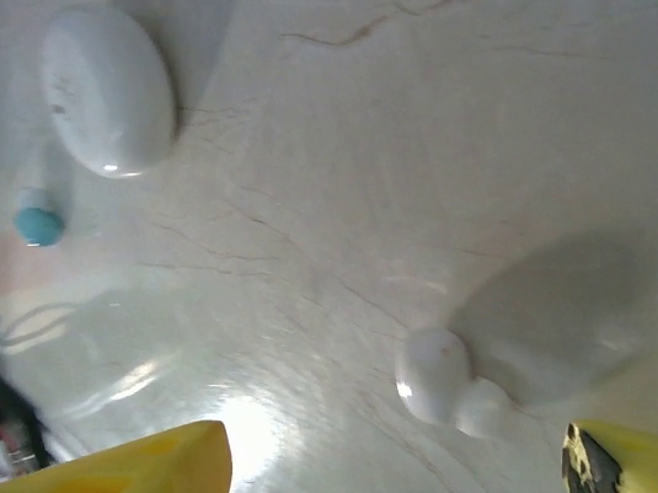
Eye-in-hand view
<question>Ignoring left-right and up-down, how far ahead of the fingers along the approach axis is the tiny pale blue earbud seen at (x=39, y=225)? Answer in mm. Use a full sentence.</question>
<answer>Moving straight along its axis, the tool tip reaches the level of the tiny pale blue earbud seen at (x=39, y=225) after 131 millimeters.</answer>
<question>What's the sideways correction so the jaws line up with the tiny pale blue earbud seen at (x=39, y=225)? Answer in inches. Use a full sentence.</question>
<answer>To be in line with the tiny pale blue earbud seen at (x=39, y=225), the fingertips should slide 6.2 inches to the left.</answer>
